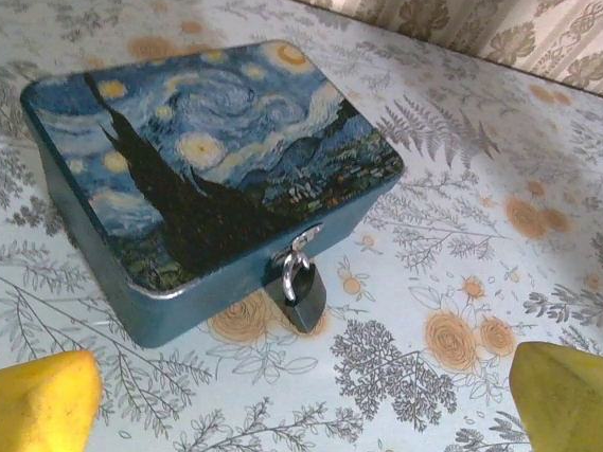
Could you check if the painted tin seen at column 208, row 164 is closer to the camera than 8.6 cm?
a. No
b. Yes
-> a
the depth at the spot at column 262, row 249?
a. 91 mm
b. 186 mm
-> b
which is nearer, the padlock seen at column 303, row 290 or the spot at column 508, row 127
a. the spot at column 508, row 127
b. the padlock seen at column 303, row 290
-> b
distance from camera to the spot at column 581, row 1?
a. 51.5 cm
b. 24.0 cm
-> a
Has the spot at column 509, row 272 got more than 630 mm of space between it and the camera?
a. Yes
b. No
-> b
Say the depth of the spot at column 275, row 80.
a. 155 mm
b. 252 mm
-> b
